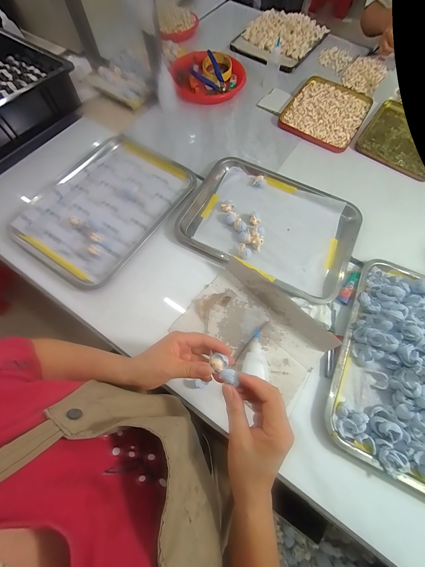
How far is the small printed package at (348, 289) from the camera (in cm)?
43.6
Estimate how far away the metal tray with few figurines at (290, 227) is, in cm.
47.9
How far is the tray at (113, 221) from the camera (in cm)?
48.4
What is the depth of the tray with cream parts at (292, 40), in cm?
75.4
